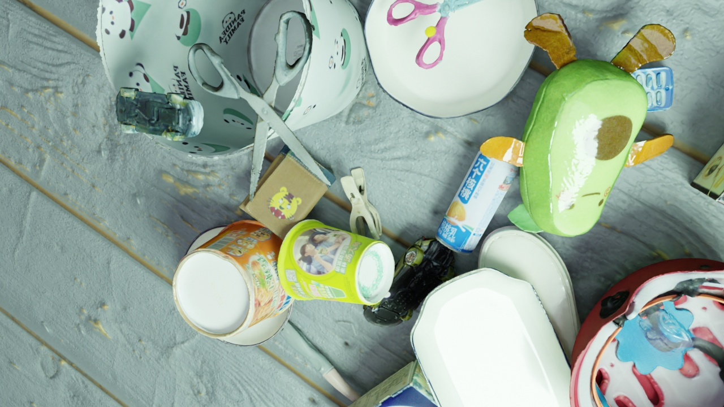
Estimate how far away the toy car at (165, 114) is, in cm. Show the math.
Edges: (115, 107), (203, 121)
Physical span ≈ 8.3 cm
Apparent span = √((203 - 115)² + (121 - 107)²) = 89 px
Focal length ≈ 520 px
Depth = focal length · physical span / apparent span = 520 · 8.3 / 89 = 48.5 cm
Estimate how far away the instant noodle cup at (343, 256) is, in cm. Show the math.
Edges: (276, 261), (394, 261)
Physical span ≈ 15.3 cm
Apparent span = 394 - 276 = 118 px
Depth = focal length · physical span / apparent span = 520 · 15.3 / 118 = 67.4 cm
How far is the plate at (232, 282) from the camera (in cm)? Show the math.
Edges: (242, 220), (242, 346)
Physical span ≈ 19.3 cm
Apparent span = 346 - 220 = 126 px
Depth = focal length · physical span / apparent span = 520 · 19.3 / 126 = 79.7 cm
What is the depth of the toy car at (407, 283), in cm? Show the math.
Edges: (370, 322), (446, 246)
Physical span ≈ 14.5 cm
Apparent span = √((446 - 370)² + (322 - 246)²) = 107 px
Depth = focal length · physical span / apparent span = 520 · 14.5 / 107 = 70.5 cm
